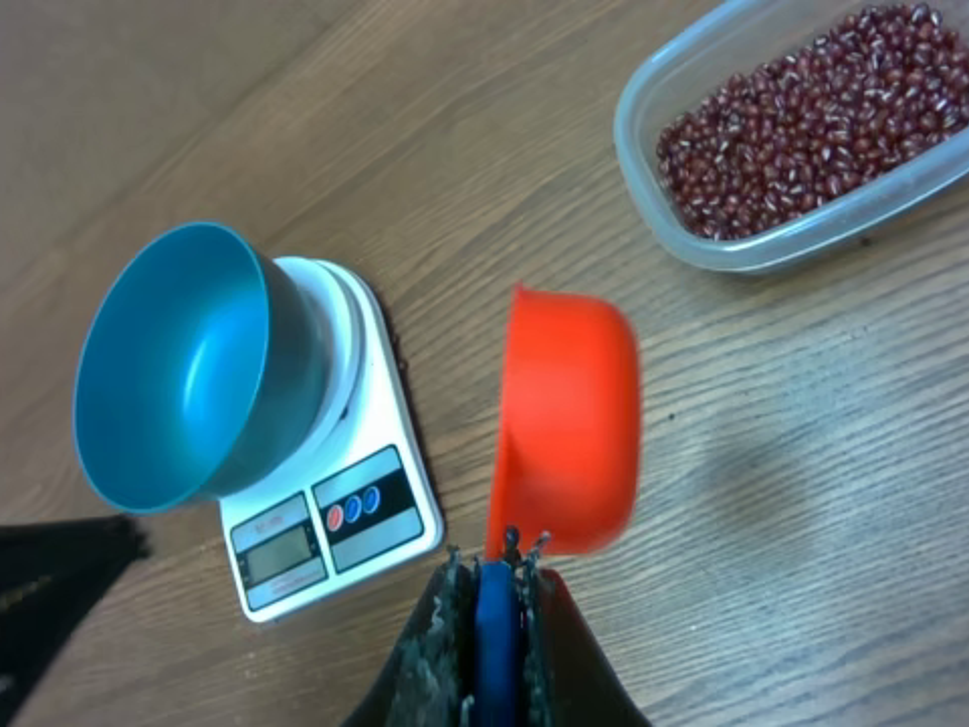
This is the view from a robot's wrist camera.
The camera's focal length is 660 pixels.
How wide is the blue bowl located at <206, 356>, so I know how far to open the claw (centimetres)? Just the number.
16.5
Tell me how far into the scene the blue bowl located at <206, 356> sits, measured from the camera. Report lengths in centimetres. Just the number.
44.0
